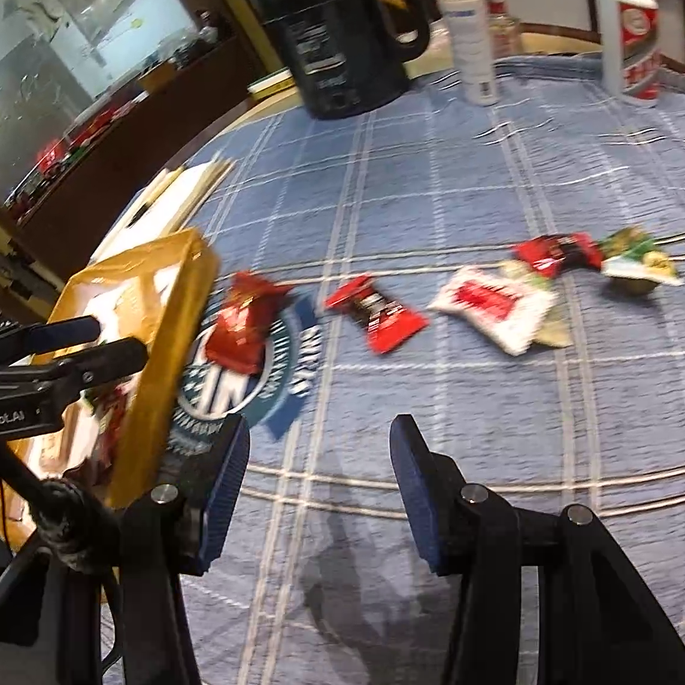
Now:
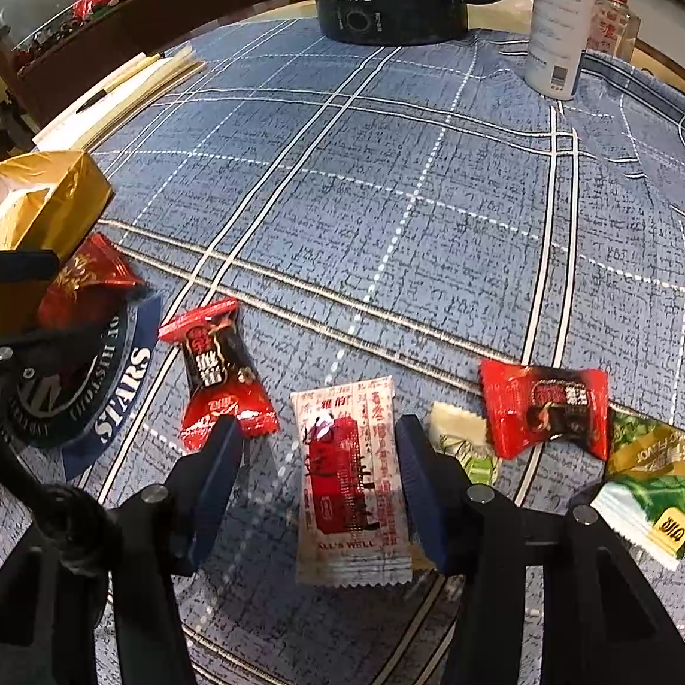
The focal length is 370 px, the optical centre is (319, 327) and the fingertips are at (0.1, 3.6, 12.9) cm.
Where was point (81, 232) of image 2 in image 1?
[209, 288]
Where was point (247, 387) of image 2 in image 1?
[401, 308]
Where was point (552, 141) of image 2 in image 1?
[498, 131]
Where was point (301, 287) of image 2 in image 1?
[402, 255]
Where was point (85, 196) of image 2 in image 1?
[206, 259]
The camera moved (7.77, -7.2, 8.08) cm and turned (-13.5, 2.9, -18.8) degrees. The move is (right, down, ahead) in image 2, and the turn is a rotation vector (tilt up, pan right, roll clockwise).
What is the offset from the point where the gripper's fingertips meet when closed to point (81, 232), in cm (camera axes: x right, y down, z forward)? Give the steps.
Same point in image 1: (209, 288)
Lens distortion: too large to triangulate
Depth: about 20.7 cm
Right of the camera: about -16.1 cm
Down from the camera: about -6.4 cm
From the fingertips = (right, down, depth) - fingertips = (-16.1, -6.4, 20.7) - (0.1, 3.6, 12.9) = (-16.2, -10.0, 7.8) cm
Would closing now pinch that exact spot? no
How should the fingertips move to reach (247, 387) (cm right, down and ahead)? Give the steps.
Same point in image 1: (401, 308)
Lens distortion: small
Corrected for the turn = (401, 308) rotated by (13.5, -2.9, 18.8) degrees = (400, 246)
Parallax in x = 400 - 247 = 153 px
Pixels from centre = 400 - 319 = 81 px
Depth = (focal length * move right - pixels from centre * move ahead) / parallax = (370 * 7.77 - 81 * 8.08) / 153 = (2874.9 - 654.48) / 153 = 2220.42 / 153 = 14.5 cm
Right of the camera = (x - centre x) * depth / focal length = (247 - 319) * 14.5 / 370 = -2.8 cm
Down from the camera = (y - centre y) * depth / focal length = (387 - 327) * 14.5 / 370 = 2.4 cm
From the fingertips = (right, down, depth) - fingertips = (-2.8, 2.4, 14.5) - (0.1, 3.6, 12.9) = (-2.9, -1.2, 1.6) cm
Would closing now pinch that exact spot? no
